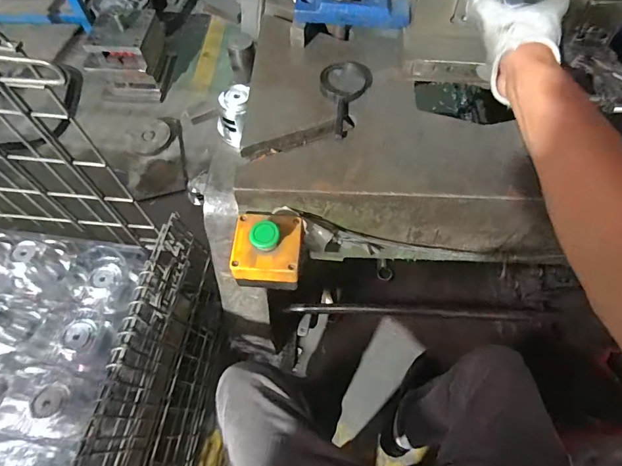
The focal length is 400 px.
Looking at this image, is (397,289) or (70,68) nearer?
(397,289)

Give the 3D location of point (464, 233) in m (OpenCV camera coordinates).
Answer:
(0.207, -0.002, 0.530)

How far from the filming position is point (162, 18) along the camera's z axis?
1.549 metres

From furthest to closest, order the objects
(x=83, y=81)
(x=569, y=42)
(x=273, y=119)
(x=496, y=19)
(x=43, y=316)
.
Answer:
(x=83, y=81)
(x=43, y=316)
(x=273, y=119)
(x=569, y=42)
(x=496, y=19)

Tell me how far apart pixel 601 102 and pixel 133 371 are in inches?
31.91

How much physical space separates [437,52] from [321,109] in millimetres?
182

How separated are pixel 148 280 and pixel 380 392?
0.697 metres

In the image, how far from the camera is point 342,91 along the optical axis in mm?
516

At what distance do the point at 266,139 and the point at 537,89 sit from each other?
0.985 ft

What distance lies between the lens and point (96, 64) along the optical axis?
4.486 ft

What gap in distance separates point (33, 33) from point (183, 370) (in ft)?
4.990

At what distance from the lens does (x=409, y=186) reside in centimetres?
45.6

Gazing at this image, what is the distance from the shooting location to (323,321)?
115.1 cm

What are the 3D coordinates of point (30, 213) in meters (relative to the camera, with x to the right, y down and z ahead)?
(-0.535, -0.040, 0.785)

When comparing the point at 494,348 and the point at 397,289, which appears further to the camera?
the point at 397,289

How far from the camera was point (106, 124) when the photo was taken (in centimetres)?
146.1

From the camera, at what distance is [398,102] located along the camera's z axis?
0.515 m

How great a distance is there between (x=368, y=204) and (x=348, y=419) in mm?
772

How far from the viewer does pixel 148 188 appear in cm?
134.4

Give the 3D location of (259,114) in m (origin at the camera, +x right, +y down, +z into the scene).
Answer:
(-0.066, -0.156, 0.509)

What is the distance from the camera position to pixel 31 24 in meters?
1.561

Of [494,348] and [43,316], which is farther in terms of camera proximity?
[43,316]

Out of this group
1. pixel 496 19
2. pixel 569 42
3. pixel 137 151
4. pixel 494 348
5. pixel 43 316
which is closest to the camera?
pixel 496 19
